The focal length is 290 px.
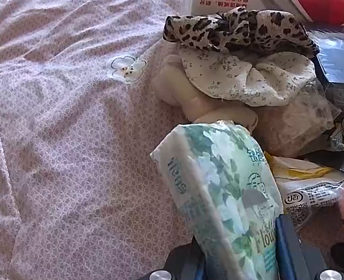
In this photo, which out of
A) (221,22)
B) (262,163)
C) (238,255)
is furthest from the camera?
(221,22)

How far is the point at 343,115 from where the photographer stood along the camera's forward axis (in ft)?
0.656

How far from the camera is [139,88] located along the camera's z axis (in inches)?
8.89

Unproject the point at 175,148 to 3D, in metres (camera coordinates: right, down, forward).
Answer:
(0.001, 0.003, 0.092)

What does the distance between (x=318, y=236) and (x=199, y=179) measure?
14.0 cm

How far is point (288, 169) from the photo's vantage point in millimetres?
180

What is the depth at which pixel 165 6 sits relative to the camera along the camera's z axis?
28.7 cm

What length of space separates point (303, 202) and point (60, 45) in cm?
24.9

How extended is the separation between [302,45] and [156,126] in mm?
118

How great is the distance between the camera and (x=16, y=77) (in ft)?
0.740

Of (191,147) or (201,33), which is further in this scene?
(201,33)

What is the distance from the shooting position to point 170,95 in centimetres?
19.7

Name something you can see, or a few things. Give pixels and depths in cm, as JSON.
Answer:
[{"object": "floral scrunchie", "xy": [250, 76], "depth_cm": 16.1}, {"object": "bed", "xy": [16, 102], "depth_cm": 21.1}, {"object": "green floral tissue pack", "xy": [221, 196], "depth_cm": 9.1}, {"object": "leopard scrunchie", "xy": [235, 32], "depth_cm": 16.4}]

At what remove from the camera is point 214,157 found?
0.097 meters

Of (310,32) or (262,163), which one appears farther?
(310,32)

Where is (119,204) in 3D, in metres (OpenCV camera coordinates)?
(-0.035, 0.041, 0.182)

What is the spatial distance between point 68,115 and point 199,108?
10.0 centimetres

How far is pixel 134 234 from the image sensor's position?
0.173m
